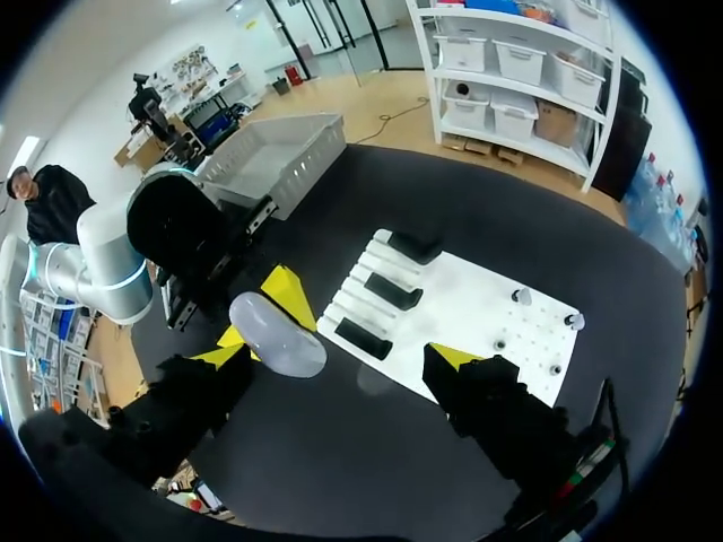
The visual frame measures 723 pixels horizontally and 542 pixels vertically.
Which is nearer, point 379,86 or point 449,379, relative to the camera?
point 449,379

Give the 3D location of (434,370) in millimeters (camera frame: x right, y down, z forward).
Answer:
(38, 47, 92)

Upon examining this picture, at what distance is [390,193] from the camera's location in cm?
35.6

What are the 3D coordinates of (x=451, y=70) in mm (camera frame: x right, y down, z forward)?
(597, -1108, 933)

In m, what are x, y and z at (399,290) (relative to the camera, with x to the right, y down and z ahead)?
(0.056, 0.029, 0.250)

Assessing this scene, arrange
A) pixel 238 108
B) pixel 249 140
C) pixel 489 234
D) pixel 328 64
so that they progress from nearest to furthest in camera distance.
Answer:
pixel 489 234 → pixel 249 140 → pixel 328 64 → pixel 238 108

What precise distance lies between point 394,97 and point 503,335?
260.2 cm

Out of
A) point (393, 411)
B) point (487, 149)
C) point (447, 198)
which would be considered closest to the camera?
point (393, 411)

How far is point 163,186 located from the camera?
12.9 centimetres

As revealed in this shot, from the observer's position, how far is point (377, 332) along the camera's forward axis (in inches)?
10.00

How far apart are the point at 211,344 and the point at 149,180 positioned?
0.930 feet

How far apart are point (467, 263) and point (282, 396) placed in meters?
0.274

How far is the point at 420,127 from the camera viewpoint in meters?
1.649

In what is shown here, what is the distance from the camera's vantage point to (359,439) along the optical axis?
20.5 cm

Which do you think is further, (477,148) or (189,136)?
(189,136)

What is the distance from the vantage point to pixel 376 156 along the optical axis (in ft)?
1.356

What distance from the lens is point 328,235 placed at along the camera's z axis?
13.89 inches

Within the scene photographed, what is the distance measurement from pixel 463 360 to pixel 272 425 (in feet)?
0.865

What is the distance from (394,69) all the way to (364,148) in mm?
3348

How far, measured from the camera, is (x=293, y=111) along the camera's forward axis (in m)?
2.609

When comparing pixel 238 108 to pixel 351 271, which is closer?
pixel 351 271

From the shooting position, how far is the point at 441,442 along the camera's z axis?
178 mm

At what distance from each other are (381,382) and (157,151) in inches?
138.85
